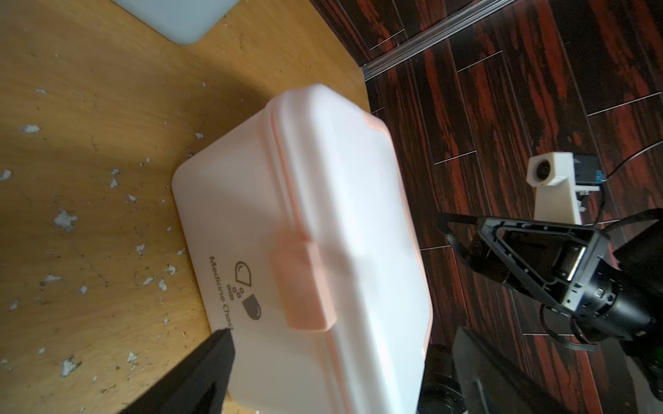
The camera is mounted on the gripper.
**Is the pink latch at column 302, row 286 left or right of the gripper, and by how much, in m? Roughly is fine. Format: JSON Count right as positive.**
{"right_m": -0.02}

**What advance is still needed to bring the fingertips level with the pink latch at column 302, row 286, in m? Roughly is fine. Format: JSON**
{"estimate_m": 0.04}

